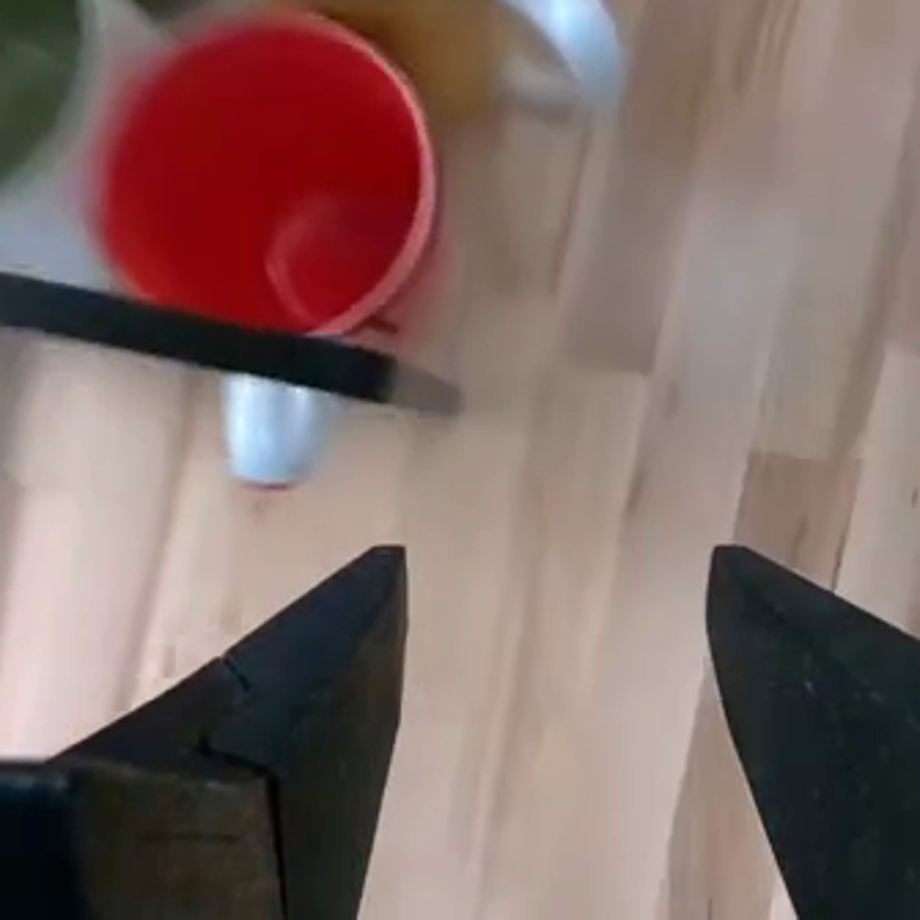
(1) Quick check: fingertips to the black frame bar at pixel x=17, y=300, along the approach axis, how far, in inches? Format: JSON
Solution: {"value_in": 3.4}
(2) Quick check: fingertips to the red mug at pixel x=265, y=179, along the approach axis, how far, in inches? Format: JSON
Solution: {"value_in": 7.1}
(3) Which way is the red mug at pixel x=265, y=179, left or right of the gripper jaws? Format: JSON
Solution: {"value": "left"}
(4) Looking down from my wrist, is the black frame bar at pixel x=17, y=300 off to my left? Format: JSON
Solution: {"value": true}
